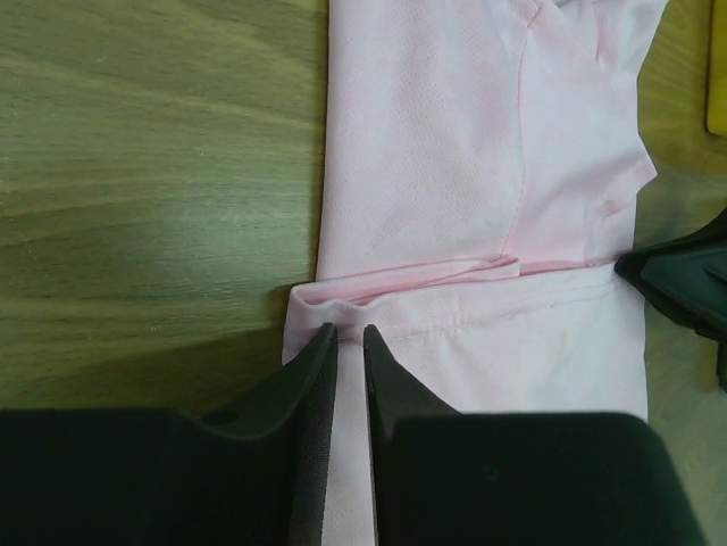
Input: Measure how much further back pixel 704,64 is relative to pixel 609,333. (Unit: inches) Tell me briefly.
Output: My estimate is 3 inches.
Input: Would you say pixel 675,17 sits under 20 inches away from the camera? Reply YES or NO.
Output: YES
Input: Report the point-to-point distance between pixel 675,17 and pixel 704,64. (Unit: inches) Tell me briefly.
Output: The distance is about 3 inches.
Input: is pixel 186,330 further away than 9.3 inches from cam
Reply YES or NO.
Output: NO
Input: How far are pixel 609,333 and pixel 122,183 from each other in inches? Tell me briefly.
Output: roughly 11 inches
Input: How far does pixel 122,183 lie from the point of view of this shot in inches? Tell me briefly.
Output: 5 inches from the camera.
